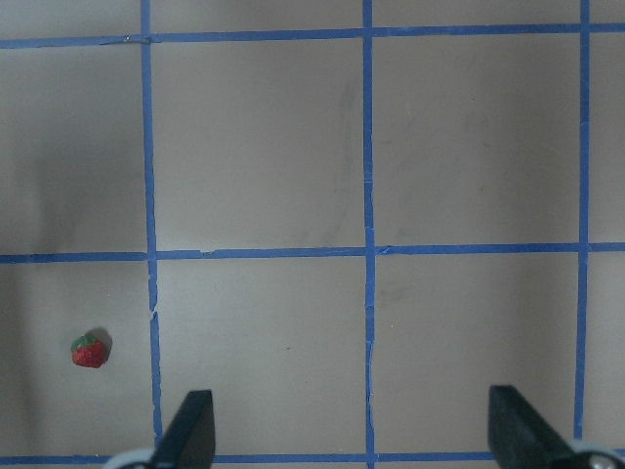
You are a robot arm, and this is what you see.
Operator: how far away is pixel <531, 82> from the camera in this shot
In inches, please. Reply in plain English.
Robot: Along the camera's viewing axis, pixel <531, 82> is 19.1 in out.
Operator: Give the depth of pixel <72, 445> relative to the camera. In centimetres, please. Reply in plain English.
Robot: The camera is separated from pixel <72, 445> by 51.9 cm.
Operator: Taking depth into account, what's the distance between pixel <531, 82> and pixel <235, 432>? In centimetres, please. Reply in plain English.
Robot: From pixel <531, 82> to pixel <235, 432> it is 50.5 cm.
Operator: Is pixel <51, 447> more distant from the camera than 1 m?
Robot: No.
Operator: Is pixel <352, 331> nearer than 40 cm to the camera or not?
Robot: No.
